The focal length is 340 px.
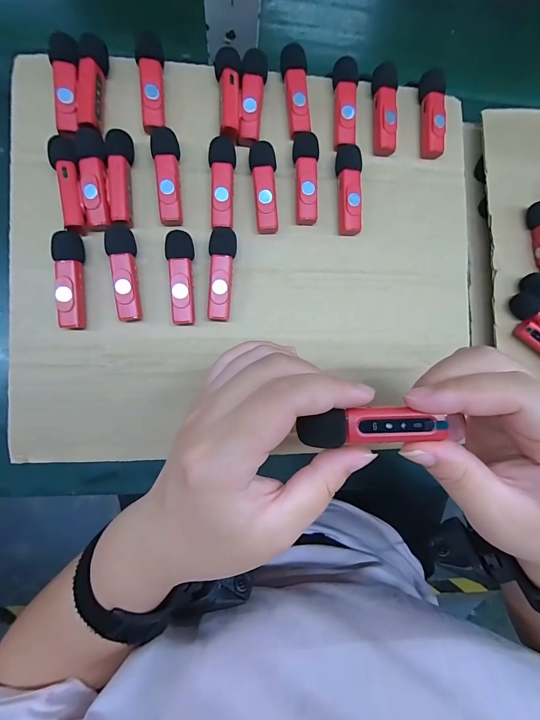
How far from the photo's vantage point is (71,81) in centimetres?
22.9

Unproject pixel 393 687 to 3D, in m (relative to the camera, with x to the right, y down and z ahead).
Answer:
(0.067, 0.178, 0.183)

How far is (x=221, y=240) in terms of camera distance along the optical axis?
24.3cm

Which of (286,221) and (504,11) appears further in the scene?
(504,11)

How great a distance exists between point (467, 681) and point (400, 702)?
0.042 m

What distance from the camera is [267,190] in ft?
0.800

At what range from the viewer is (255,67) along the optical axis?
24.5cm

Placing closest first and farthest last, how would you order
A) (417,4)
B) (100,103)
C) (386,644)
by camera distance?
1. (386,644)
2. (100,103)
3. (417,4)

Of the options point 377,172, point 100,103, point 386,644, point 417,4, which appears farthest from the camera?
point 417,4

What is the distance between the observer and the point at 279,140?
259mm

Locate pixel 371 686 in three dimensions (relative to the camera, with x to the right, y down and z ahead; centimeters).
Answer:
(5.6, 17.8, 18.4)

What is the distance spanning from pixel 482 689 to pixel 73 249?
0.363 metres

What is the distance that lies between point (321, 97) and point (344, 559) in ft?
1.335

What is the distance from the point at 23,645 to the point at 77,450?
0.126 metres

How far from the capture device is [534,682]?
188 millimetres

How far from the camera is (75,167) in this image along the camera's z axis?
229 mm

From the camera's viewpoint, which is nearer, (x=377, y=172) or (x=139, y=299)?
(x=139, y=299)

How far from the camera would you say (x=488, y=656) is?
7.92 inches

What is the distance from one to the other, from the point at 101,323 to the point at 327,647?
25.7 centimetres

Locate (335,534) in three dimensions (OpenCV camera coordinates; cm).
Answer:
(6.9, 18.3, 35.5)

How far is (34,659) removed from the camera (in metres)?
0.215

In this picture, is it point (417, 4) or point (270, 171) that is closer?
point (270, 171)

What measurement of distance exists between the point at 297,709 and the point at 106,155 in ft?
1.148
